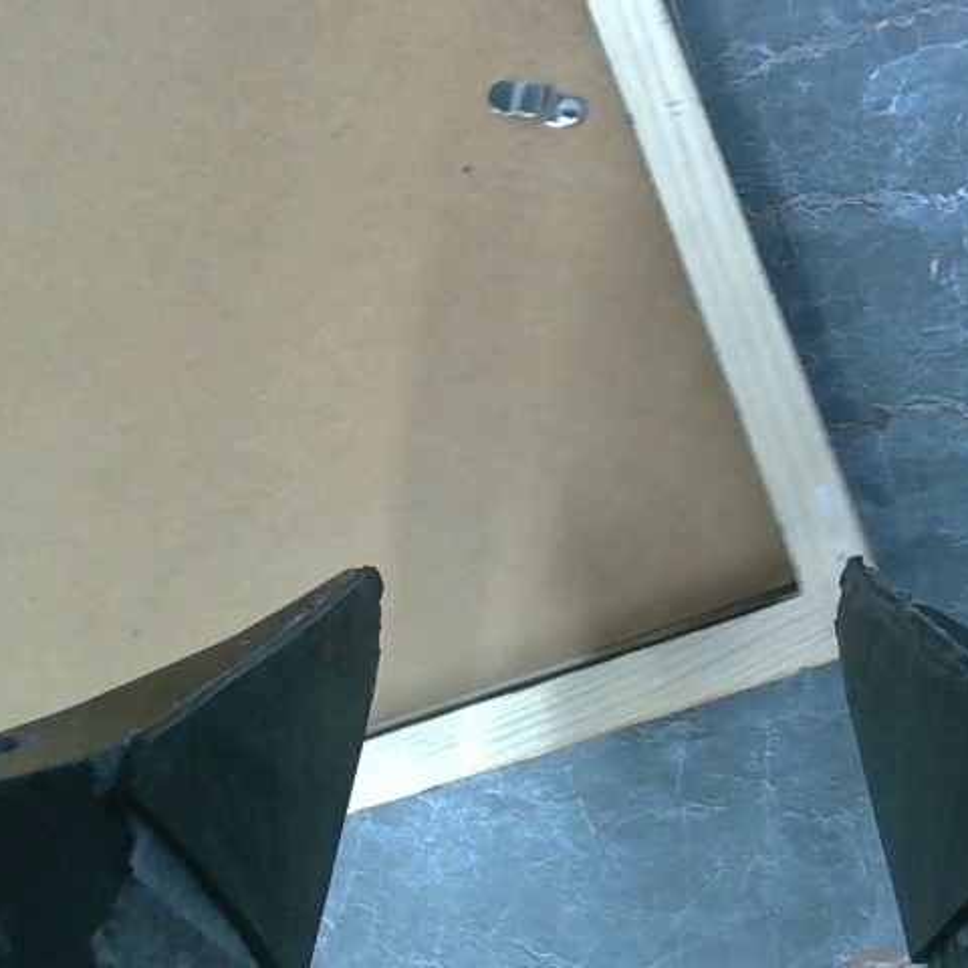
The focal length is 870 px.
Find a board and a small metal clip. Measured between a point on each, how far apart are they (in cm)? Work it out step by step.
Board: pixel (238, 321), depth ≈ 21.2 cm
Small metal clip: pixel (523, 99), depth ≈ 19.8 cm
Difference across the image ≈ 8.6 cm
Depth difference = 21.2 − 19.8 = 1.4 cm
Straight-line distance = √(difference across the image² + depth difference²) = √(8.6² + 1.4²) = 8.7 cm
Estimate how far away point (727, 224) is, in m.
0.179
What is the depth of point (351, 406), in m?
0.207
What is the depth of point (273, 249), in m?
0.211
